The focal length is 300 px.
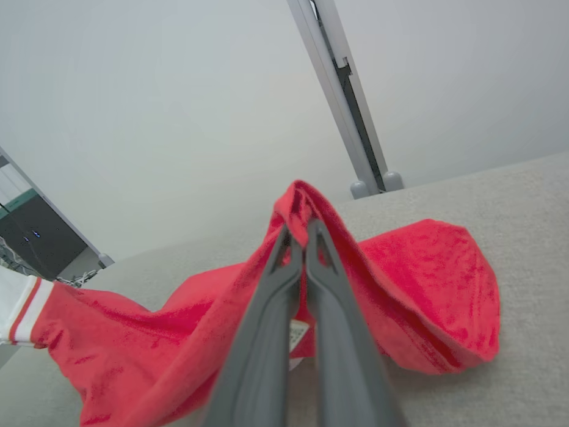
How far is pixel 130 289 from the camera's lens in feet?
1.608

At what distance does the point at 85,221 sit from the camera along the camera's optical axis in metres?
1.062

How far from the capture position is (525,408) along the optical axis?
14.1 cm

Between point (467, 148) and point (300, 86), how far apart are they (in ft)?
1.196

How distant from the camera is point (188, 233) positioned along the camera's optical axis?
95.5 cm

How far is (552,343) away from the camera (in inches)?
6.23

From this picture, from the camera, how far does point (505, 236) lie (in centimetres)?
23.5

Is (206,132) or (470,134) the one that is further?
(206,132)

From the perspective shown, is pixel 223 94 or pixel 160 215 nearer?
pixel 223 94

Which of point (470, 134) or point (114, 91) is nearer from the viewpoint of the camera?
point (470, 134)

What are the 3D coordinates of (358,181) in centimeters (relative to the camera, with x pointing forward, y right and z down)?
(69.2, 17.3, -7.7)

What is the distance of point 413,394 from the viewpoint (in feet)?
0.568

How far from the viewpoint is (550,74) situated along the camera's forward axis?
0.470 m

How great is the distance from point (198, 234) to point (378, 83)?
26.25 inches

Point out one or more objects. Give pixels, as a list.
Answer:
- small white label (298, 335)

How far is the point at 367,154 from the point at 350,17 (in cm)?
27.5

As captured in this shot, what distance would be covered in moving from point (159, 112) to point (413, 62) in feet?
1.899

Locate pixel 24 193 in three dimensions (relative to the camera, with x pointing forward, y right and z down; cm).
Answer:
(169.1, -141.3, -11.0)
